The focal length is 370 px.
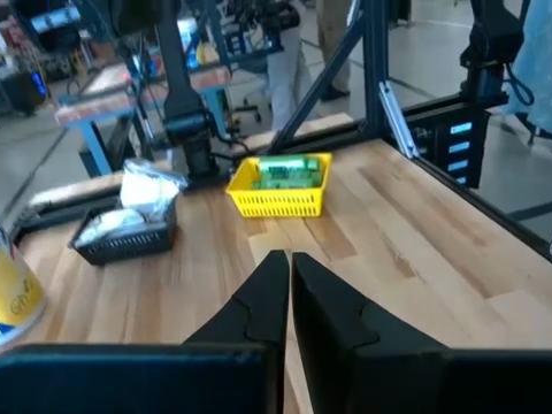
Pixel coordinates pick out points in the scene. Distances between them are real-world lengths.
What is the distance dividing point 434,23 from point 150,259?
5.68m

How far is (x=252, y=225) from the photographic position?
60.7 cm

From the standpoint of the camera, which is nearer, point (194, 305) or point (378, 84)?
point (194, 305)

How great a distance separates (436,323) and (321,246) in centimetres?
18.4

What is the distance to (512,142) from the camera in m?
2.64

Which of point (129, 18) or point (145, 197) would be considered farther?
point (145, 197)

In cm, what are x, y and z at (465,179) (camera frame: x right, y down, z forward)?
(43.8, -6.3, 88.8)

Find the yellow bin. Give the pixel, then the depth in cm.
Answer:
(276,206), 59.4 cm

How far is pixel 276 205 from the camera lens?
59.2 centimetres

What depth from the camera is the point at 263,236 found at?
1.892 feet

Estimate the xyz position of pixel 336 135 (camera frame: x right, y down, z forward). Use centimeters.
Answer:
(13.1, -15.8, 82.8)

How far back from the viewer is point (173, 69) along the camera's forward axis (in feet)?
2.17

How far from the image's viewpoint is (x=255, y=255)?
0.54 m

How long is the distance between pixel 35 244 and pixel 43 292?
21.0cm

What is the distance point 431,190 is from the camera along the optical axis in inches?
23.72

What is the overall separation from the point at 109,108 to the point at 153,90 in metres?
0.24

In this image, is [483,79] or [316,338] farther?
[483,79]

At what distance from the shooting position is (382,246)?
0.51 metres
